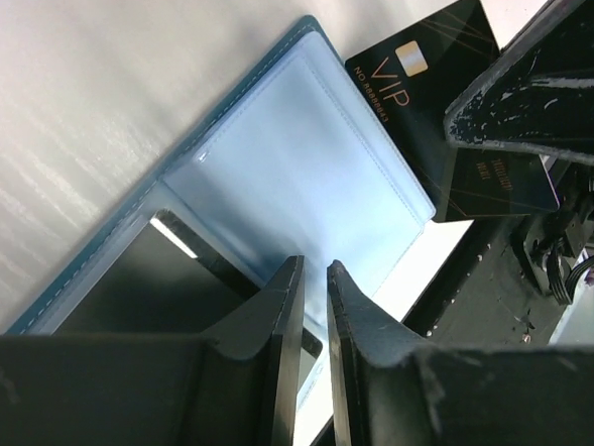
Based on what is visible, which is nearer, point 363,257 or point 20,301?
point 20,301

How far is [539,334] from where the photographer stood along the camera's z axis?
10.43 inches

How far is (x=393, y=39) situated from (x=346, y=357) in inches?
4.39

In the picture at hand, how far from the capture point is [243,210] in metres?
0.13

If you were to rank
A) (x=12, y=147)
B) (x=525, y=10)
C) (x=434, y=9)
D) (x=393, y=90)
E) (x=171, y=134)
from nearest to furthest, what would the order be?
(x=12, y=147) < (x=171, y=134) < (x=393, y=90) < (x=434, y=9) < (x=525, y=10)

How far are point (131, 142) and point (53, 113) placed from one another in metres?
0.02

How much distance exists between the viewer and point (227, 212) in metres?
0.13

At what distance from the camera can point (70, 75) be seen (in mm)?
107

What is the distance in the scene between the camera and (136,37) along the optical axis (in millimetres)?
115

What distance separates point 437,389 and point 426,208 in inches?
5.71

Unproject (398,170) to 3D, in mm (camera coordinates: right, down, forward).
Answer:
(41, -21, 155)

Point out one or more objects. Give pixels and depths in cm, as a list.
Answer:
- VIP card (426, 88): 13.9 cm
- card holder (305, 169): 13.8 cm

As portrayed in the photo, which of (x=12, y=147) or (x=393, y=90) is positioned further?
(x=393, y=90)

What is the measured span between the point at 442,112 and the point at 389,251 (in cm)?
5.9

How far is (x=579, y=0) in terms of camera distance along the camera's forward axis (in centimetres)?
9.1

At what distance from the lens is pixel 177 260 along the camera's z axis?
120 millimetres

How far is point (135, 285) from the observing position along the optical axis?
113 mm

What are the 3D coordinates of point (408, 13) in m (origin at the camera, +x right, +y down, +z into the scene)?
(0.050, -0.093, 0.171)
